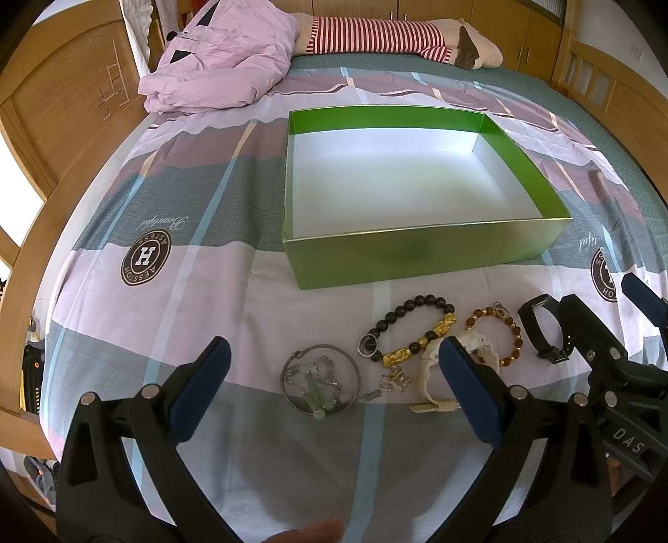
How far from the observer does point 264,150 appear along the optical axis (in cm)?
32.9

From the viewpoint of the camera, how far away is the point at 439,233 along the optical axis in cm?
16.5

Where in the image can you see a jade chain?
[319,377]

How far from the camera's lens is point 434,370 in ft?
0.57

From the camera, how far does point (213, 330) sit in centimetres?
19.7

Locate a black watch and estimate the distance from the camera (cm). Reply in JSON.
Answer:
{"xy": [538, 330], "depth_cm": 16.1}

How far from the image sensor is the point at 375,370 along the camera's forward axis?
0.18 meters

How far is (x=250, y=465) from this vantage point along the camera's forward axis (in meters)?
0.14

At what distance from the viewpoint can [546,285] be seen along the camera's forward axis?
0.20m

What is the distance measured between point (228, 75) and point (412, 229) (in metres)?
0.51

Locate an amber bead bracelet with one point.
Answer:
(511, 333)

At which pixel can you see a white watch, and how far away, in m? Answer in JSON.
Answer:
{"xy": [424, 375], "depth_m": 0.167}

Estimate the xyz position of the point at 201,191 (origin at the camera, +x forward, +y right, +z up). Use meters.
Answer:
(0.294, -0.172, 0.097)

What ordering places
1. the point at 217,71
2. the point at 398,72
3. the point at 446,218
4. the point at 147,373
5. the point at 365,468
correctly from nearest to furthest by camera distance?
the point at 365,468 → the point at 147,373 → the point at 446,218 → the point at 217,71 → the point at 398,72

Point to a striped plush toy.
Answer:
(397, 36)

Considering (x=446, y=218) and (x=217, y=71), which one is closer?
(x=446, y=218)

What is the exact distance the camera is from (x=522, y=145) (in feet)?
1.13

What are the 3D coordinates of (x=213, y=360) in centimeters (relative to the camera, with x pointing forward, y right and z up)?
(8.7, -4.7, -3.7)

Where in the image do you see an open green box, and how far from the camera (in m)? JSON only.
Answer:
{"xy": [417, 257], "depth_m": 0.190}

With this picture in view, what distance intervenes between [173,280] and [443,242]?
250 millimetres

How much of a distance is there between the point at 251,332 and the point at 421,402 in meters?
0.14

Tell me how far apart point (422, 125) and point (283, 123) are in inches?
8.84
